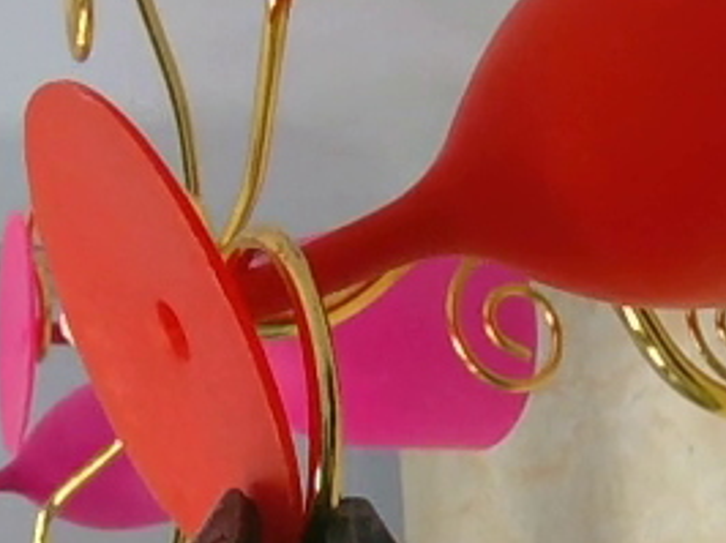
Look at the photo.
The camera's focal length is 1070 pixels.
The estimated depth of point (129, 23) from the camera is 517mm.
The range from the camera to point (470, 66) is 582mm.
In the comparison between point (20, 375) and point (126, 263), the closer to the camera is point (126, 263).
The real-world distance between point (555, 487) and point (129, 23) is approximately 362mm.
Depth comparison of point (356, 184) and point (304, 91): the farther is point (356, 184).
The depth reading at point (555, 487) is 648mm.
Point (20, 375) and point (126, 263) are 192mm apart.
